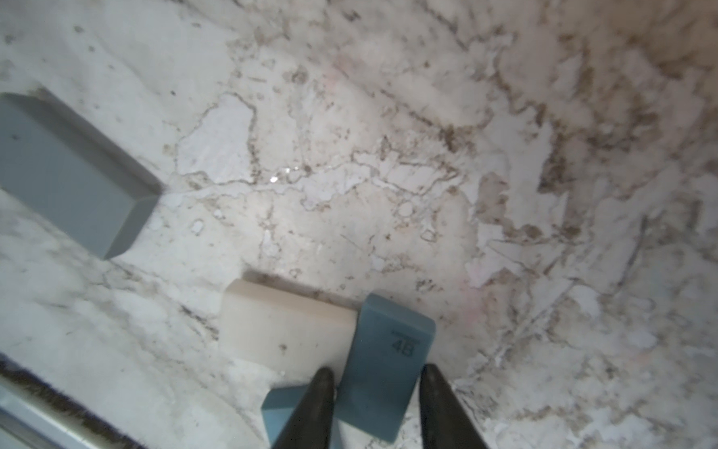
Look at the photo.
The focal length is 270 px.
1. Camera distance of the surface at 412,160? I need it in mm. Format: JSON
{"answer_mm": 86}
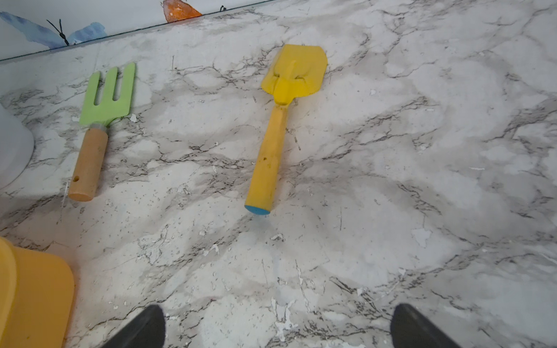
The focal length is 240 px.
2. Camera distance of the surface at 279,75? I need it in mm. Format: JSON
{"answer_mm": 258}
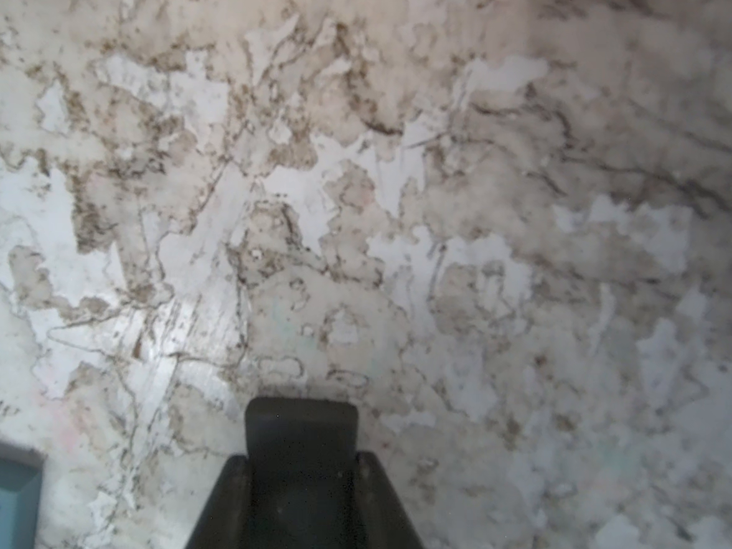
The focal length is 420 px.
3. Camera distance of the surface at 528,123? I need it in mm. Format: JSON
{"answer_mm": 93}
